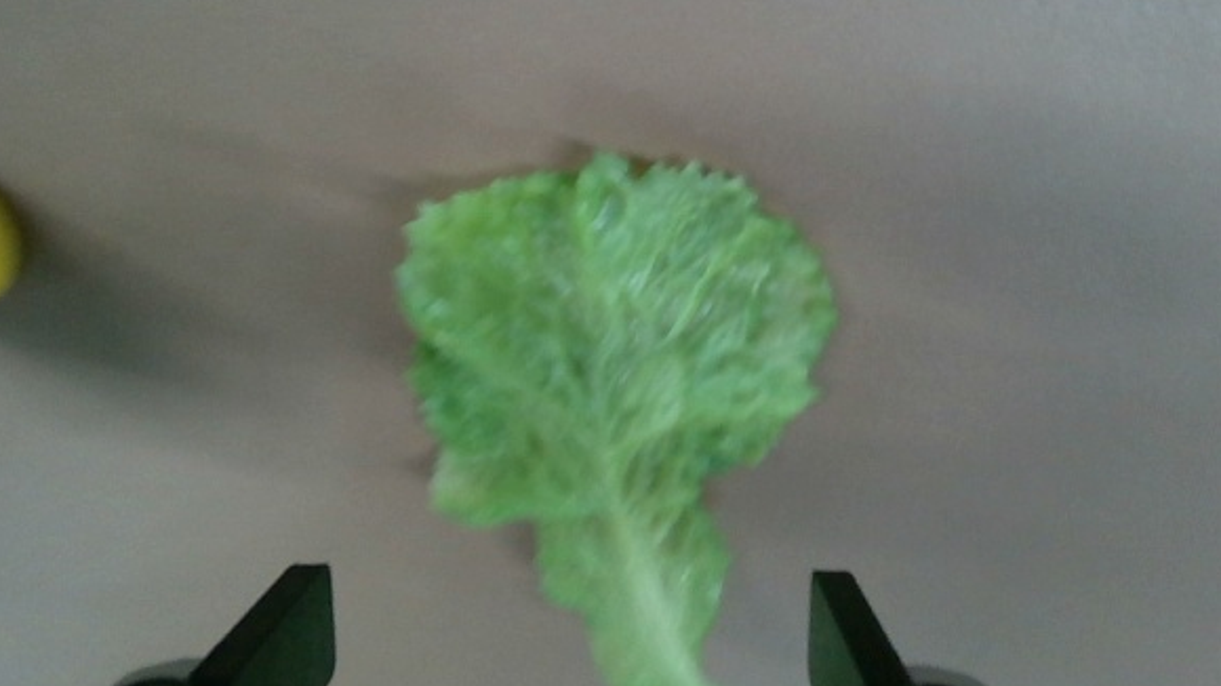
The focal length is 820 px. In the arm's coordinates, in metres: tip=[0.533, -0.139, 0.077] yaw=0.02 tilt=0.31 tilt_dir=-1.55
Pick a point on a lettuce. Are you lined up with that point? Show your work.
Lettuce: pixel (624, 325)
Spot straight below the gripper: (588, 433)
Error right in the picture ~ 0.010 m
Error up in the picture ~ 0.028 m
Picture right, in the arm's axes = (cos(yaw), sin(yaw)) = (cos(0.02), sin(0.02)) = (1.000, 0.020)
Picture up, in the arm's axes = (-sin(yaw), cos(yaw)) = (-0.020, 1.000)
Move = error right * picture right + error up * picture up = 0.010 * (1.000, 0.020) + 0.028 * (-0.020, 1.000) = (0.009, 0.028) m
New position = tip + move = (0.533, -0.139) + (0.009, 0.028) = (0.542, -0.111) m
Distance to move = sqrt(0.009**2 + 0.028**2) = 0.029 m
Lined up (within 0.02 m)? 0.029 >= 0.02, so no
